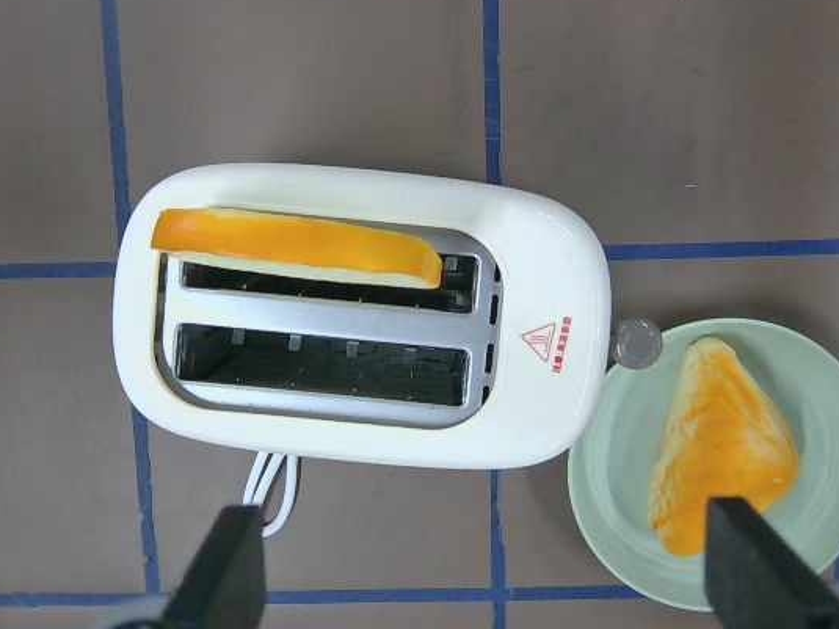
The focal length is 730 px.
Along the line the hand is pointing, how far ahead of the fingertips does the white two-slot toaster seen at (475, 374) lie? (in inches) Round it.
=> 6 inches
